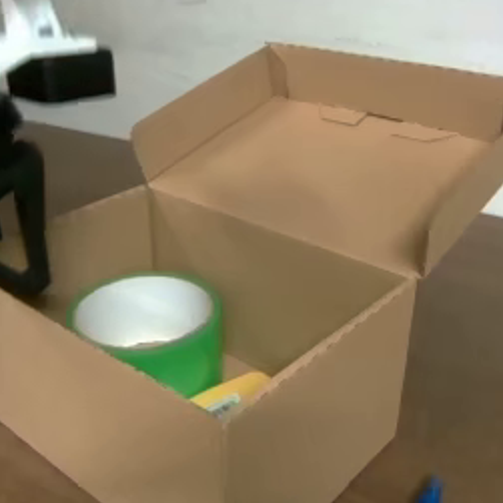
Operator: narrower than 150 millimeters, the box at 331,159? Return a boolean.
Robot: False
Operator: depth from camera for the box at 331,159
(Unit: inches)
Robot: 15.5 inches.
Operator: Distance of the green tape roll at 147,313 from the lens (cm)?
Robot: 37.7 centimeters.
